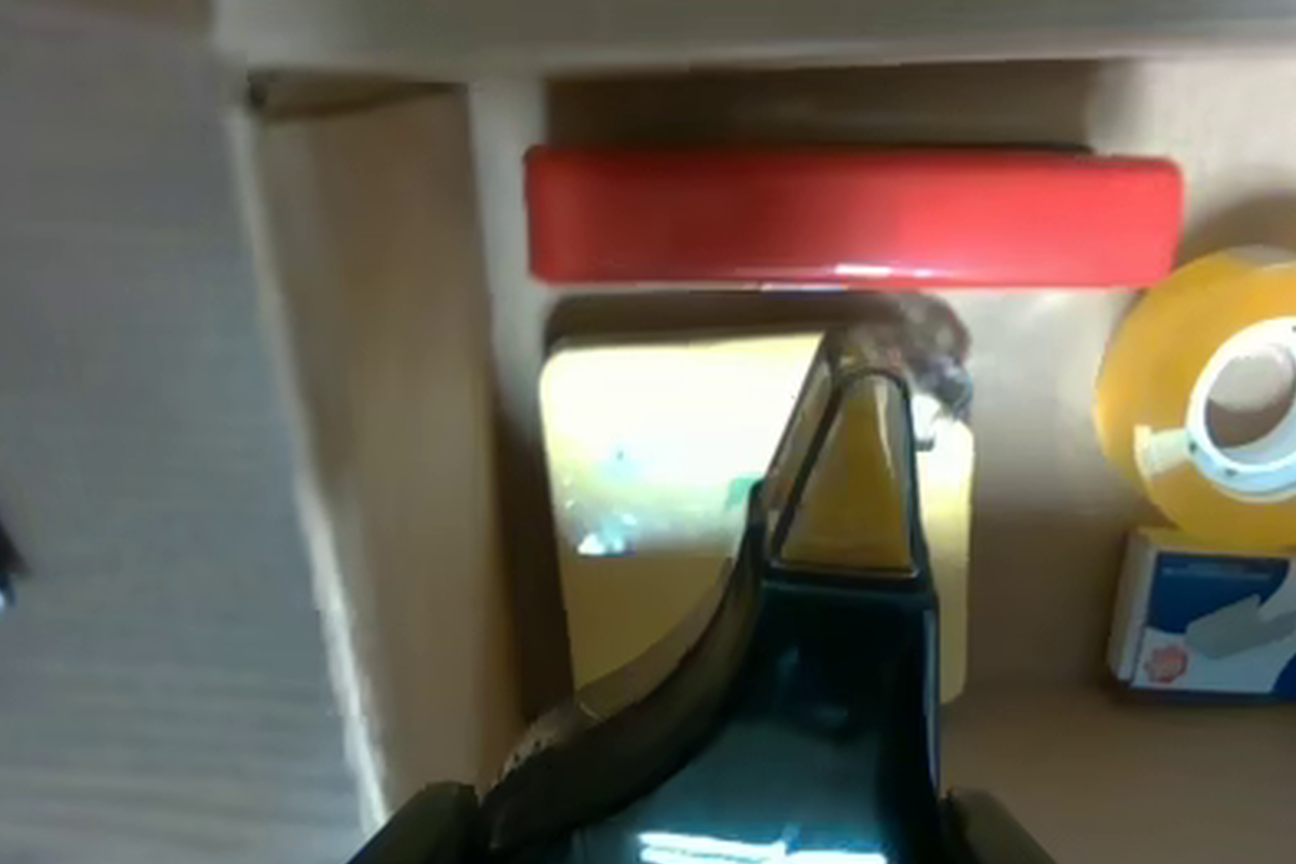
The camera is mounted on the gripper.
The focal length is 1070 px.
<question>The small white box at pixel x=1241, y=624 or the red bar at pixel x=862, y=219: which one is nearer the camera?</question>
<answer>The red bar</answer>
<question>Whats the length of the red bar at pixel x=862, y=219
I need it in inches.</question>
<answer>Around 3.9 inches</answer>
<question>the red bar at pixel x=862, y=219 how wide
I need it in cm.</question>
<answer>Around 2.0 centimetres</answer>
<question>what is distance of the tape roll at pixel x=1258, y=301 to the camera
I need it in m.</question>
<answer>Around 0.190 metres</answer>
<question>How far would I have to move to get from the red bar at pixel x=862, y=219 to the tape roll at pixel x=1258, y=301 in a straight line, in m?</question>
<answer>Around 0.079 metres</answer>
